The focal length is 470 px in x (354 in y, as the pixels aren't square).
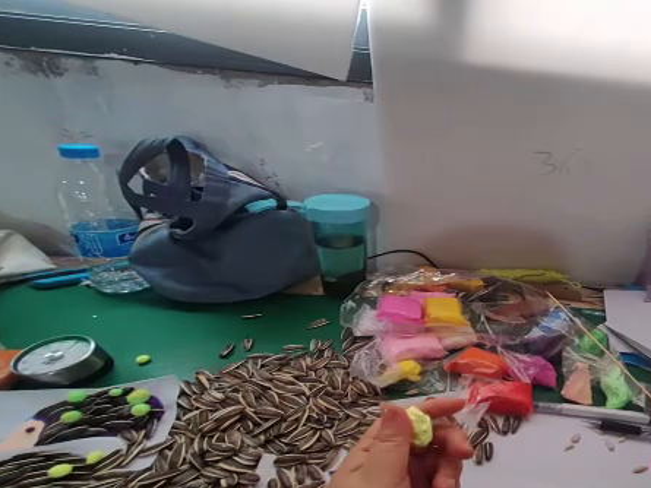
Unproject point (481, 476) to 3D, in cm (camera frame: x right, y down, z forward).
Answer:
(12.0, 25.7, 35.6)

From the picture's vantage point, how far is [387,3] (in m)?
0.485

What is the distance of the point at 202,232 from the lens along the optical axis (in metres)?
0.612

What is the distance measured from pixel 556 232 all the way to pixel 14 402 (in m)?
0.597

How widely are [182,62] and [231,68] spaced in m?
0.048

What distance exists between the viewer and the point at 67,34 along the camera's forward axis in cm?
62.5

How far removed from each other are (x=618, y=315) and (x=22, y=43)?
75.8cm

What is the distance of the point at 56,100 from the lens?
0.682m

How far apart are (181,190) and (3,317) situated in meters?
0.273

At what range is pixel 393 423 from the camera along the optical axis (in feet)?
0.952

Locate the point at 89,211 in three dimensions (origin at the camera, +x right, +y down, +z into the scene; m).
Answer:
(-0.243, -0.045, 0.683)

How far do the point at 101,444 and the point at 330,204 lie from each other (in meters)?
0.351

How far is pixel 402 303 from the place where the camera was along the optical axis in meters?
0.538

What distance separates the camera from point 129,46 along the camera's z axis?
605 millimetres

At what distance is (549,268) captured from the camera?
2.083 feet

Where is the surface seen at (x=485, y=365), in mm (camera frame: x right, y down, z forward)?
(157, 168, 456)

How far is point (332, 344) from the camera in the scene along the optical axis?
55.3 cm
